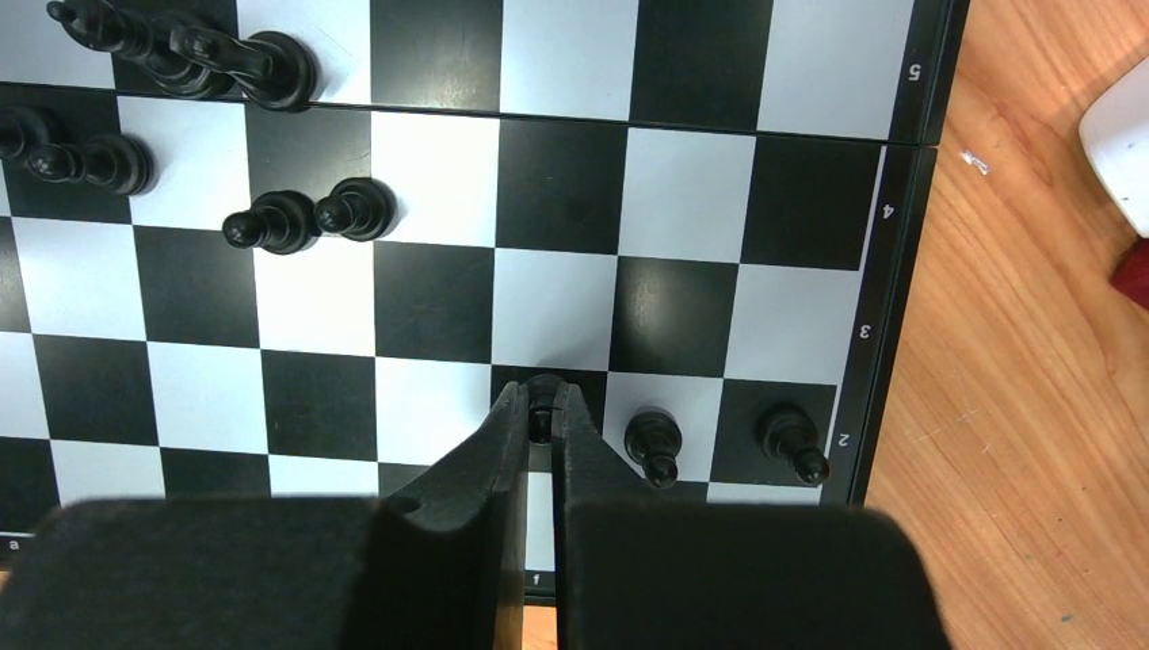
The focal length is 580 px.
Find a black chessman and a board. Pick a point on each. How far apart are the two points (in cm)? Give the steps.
Black chessman: at (273, 226), depth ≈ 13.8 cm
Board: at (660, 257), depth ≈ 14.9 cm
Gap in the image plane ≈ 9.4 cm
Depth gap = 14.9 - 13.8 = 1.1 cm
Total distance = √(gap in the image plane² + depth gap²) = √(9.4² + 1.1²) = 9.5 cm
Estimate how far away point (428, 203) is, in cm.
14.7
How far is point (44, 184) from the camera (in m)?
0.147
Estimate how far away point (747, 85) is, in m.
0.139
